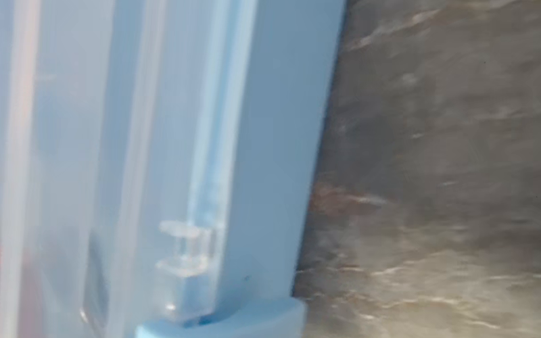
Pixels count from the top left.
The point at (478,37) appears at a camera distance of 14.4 cm.
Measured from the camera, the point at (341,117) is 16.2 cm away.
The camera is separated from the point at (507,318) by 13.9 cm.
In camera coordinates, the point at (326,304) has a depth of 16.4 cm.
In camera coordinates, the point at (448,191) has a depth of 14.7 cm.
